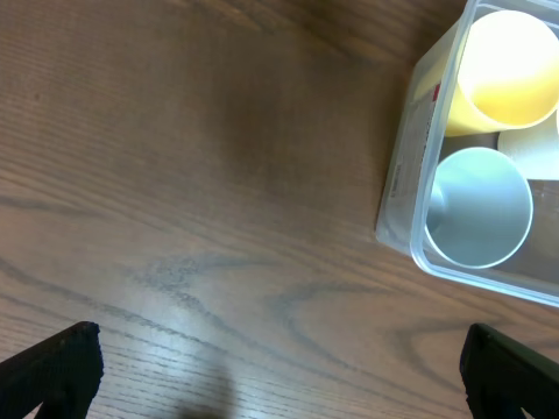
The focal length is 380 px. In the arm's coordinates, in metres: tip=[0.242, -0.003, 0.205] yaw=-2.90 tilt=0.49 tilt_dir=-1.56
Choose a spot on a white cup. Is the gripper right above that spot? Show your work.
White cup: at (479, 217)
Spot straight below the gripper: (242, 255)
Gap right in the image: about 0.171 m
Gap up in the image: about 0.034 m
Image right, in the arm's axes = (cos(yaw), sin(yaw)) = (cos(-2.90), sin(-2.90)) = (-0.971, -0.239)
Image up, in the arm's axes = (-sin(yaw), cos(yaw)) = (0.239, -0.971)
Move = gap right * image right + gap up * image up = 0.171 * (-0.971, -0.239) + 0.034 * (0.239, -0.971) = (-0.158, -0.074) m
New position = tip + move = (0.242, -0.003) + (-0.158, -0.074) = (0.084, -0.077) m
Distance to move = sqrt((-0.158)^2 + (-0.074)^2) = 0.174 m
Lined up (within 0.02 m)? 0.174 >= 0.02, so no
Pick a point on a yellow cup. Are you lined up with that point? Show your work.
Yellow cup: at (512, 75)
Spot straight below the gripper: (242, 255)
Gap right in the image: about 0.185 m
Gap up in the image: about 0.134 m
Image right, in the arm's axes = (cos(yaw), sin(yaw)) = (cos(-2.90), sin(-2.90)) = (-0.971, -0.239)
Image up, in the arm's axes = (-sin(yaw), cos(yaw)) = (0.239, -0.971)
Move = gap right * image right + gap up * image up = 0.185 * (-0.971, -0.239) + 0.134 * (0.239, -0.971) = (-0.148, -0.174) m
New position = tip + move = (0.242, -0.003) + (-0.148, -0.174) = (0.094, -0.177) m
Distance to move = sqrt((-0.148)^2 + (-0.174)^2) = 0.228 m
Lined up (within 0.02 m)? 0.228 >= 0.02, so no
